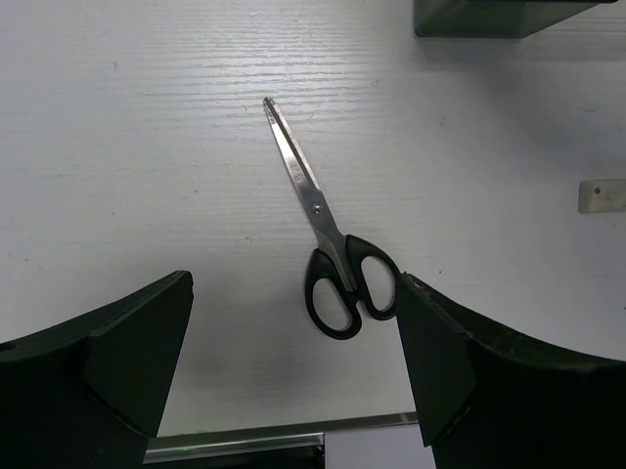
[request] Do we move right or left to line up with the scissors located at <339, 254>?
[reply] Pretty sure it's right.
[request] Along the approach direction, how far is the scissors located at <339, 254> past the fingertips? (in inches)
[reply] The scissors located at <339, 254>: 2.6 in.
